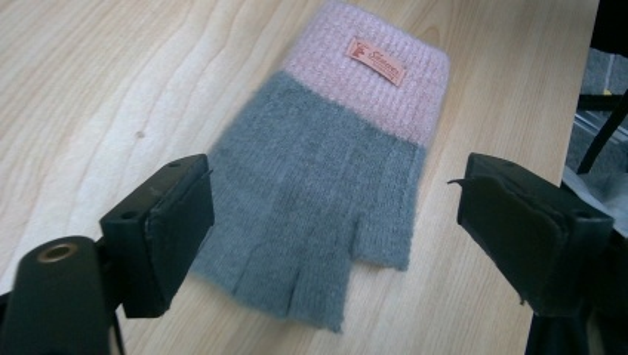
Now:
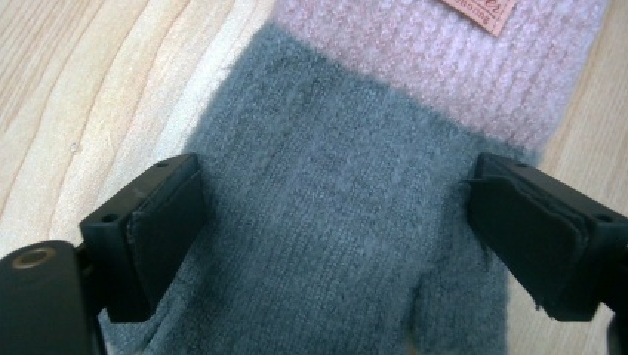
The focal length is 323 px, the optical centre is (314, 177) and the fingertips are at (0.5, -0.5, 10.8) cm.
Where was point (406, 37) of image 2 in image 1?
[353, 83]
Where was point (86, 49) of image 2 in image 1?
[150, 72]
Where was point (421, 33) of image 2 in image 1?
[360, 81]
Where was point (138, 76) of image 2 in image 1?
[185, 92]
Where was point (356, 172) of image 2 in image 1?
[327, 151]
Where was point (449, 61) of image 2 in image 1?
[374, 96]
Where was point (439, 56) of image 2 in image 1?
[369, 94]
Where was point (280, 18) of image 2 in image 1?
[287, 68]
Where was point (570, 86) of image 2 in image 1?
[435, 113]
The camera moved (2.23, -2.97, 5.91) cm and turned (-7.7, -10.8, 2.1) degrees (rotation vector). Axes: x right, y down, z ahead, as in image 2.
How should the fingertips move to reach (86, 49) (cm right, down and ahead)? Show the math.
Match in image 1: (150, 72)
Lens distortion: small
With the camera's turn undone = (150, 72) rotated by (7.7, 10.8, -2.1) degrees = (210, 37)
Shift in x = 210 - 86 = 124 px
Pixels from centre = 210 - 314 = -104 px
Depth = (focal length · move right - pixels from centre · move ahead) / shift = (323 · 2.23 - (-104) · 5.91) / 124 = (720.29 - (-614.64)) / 124 = 1334.93 / 124 = 10.8 cm
Right of the camera = (x - centre x) · depth / focal length = (86 - 314) · 10.8 / 323 = -7.6 cm
Down from the camera = (y - centre y) · depth / focal length = (49 - 177) · 10.8 / 323 = -4.3 cm
From the fingertips = (right, down, depth) - fingertips = (-7.6, -4.3, 10.8) - (0.5, -0.5, 10.8) = (-8.1, -3.8, 0.0) cm
If I closed now, would that point be between the fingertips? no
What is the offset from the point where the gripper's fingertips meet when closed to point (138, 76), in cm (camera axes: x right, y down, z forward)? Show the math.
Match in image 1: (185, 92)
Lens distortion: small
With the camera's turn undone = (185, 92) rotated by (7.7, 10.8, -2.1) degrees = (244, 54)
Shift in x = 244 - 138 = 106 px
Pixels from centre = 244 - 314 = -70 px
Depth = (focal length · move right - pixels from centre · move ahead) / shift = (323 · 2.23 - (-70) · 5.91) / 106 = (720.29 - (-413.7)) / 106 = 1133.99 / 106 = 10.7 cm
Right of the camera = (x - centre x) · depth / focal length = (138 - 314) · 10.7 / 323 = -5.8 cm
Down from the camera = (y - centre y) · depth / focal length = (76 - 177) · 10.7 / 323 = -3.3 cm
From the fingertips = (right, down, depth) - fingertips = (-5.8, -3.3, 10.7) - (0.5, -0.5, 10.8) = (-6.3, -2.8, -0.1) cm
If I closed now, would that point be between the fingertips? no
